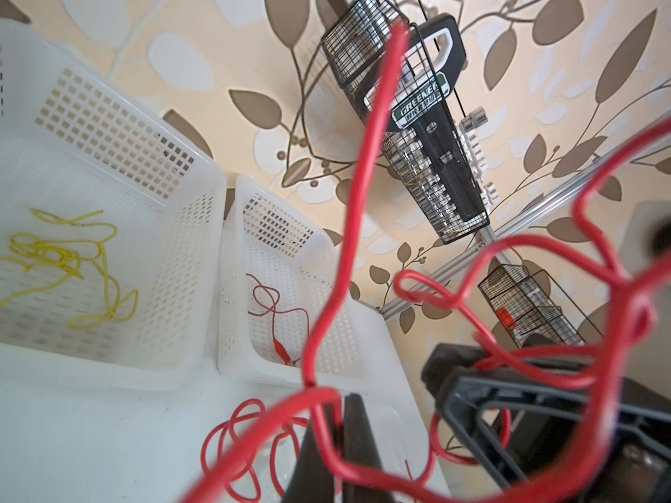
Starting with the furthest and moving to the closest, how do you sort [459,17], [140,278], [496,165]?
[496,165] → [459,17] → [140,278]

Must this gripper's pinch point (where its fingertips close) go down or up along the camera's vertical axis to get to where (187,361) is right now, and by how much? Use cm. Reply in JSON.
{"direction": "down", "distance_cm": 3.8}

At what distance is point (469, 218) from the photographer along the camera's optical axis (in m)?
0.498

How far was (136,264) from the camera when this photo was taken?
0.367 m

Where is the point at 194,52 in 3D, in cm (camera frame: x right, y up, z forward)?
(-19.1, 25.4, 38.3)

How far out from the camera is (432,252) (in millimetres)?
846

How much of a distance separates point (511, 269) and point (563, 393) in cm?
77.7

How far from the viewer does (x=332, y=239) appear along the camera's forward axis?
698mm

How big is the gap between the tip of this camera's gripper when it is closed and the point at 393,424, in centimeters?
42.9

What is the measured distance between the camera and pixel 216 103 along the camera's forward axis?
1.418 feet

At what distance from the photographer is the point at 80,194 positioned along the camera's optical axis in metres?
0.361

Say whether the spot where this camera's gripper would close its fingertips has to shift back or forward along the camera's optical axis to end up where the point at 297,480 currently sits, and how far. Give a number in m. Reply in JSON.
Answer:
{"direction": "back", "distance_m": 0.033}

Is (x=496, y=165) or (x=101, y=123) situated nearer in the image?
(x=101, y=123)

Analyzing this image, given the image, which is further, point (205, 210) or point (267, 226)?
point (267, 226)

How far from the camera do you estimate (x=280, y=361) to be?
0.463 meters

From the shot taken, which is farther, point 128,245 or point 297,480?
point 128,245

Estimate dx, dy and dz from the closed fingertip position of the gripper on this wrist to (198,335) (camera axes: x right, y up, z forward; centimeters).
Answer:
(-12.9, -2.3, 17.1)

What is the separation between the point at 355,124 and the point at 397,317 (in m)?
0.666

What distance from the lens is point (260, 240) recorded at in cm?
60.0

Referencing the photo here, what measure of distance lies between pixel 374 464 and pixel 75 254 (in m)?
0.388

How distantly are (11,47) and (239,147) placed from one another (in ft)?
0.849

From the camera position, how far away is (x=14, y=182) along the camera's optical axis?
1.017ft

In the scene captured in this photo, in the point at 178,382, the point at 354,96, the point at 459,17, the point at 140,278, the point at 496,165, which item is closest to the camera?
the point at 178,382

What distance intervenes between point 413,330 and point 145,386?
0.836m

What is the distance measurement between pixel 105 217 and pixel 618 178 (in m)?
1.109

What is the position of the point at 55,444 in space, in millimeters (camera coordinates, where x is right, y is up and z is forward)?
(-229, -148, 232)

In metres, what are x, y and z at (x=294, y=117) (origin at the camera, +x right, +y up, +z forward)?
(-0.070, 0.211, 0.475)
